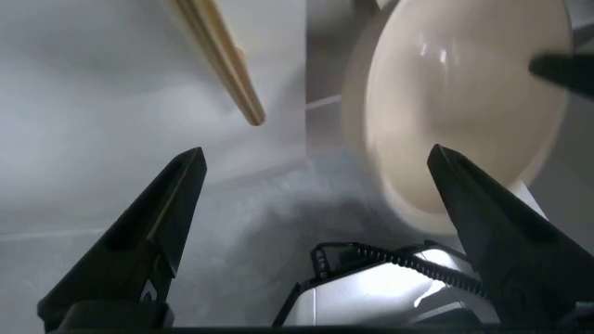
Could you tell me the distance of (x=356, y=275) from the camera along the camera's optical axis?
46.7 cm

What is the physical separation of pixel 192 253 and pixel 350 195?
0.40 meters

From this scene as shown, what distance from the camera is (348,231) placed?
2.358 feet

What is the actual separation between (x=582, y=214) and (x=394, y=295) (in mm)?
359

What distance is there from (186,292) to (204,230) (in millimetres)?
150

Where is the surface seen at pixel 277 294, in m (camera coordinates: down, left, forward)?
(0.289, 0.041, 0.705)

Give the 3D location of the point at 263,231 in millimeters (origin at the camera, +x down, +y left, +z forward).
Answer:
(144, 77, 720)

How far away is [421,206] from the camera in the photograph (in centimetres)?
17.7

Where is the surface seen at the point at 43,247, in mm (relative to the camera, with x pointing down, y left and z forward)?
(119, 392, 466)

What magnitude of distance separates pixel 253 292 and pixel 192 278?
5.83 inches

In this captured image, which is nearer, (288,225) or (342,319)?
(342,319)

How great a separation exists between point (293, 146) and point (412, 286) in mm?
286

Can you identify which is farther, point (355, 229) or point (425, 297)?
point (355, 229)

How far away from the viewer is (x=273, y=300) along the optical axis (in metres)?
0.70

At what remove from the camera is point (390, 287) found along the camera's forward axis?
468 millimetres

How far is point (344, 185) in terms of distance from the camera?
72.9 cm

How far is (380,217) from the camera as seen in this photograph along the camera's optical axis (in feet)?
2.37

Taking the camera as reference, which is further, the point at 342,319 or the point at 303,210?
the point at 303,210

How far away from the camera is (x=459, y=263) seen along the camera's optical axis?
0.47m

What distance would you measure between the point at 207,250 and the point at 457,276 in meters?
0.52

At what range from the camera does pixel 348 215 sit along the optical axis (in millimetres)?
722
